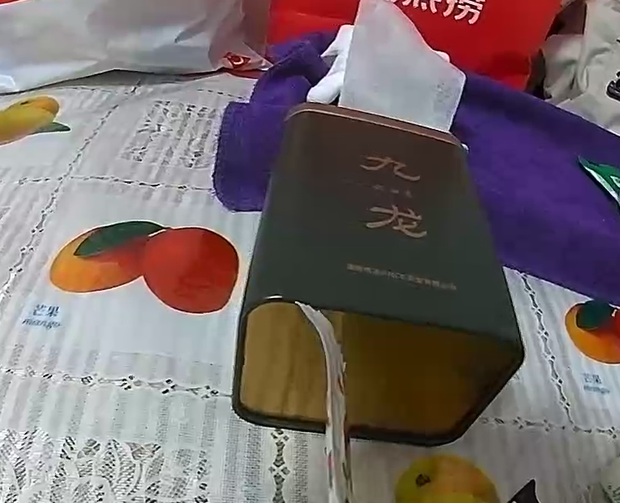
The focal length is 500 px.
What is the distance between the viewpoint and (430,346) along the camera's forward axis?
0.131m

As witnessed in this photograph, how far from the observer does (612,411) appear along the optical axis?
196 mm

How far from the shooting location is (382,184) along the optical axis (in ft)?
0.551

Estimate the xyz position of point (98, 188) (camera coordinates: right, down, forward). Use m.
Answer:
(-0.109, -0.038, 0.247)

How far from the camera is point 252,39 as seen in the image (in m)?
0.419

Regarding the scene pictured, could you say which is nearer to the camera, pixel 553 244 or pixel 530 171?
pixel 553 244

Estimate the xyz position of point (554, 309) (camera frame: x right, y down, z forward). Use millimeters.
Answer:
(126, 25, 238)

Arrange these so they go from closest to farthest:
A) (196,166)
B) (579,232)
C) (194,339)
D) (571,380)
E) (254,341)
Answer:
(254,341), (194,339), (571,380), (579,232), (196,166)

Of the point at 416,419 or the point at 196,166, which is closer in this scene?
the point at 416,419

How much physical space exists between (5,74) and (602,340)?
0.437 meters

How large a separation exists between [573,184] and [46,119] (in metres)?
0.382

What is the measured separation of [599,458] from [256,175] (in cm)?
19.9

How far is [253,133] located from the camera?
226 mm

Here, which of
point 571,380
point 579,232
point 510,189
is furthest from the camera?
point 510,189

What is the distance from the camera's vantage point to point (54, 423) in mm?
147

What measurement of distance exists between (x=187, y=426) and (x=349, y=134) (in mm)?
123

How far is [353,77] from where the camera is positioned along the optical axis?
268 mm

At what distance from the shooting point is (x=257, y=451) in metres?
0.153

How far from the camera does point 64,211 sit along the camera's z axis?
0.230 m

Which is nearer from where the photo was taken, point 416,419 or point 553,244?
point 416,419

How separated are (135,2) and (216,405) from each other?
276 mm

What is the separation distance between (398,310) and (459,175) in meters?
0.084

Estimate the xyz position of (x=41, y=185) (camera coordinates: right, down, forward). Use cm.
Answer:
(-14.3, -4.4, 24.4)
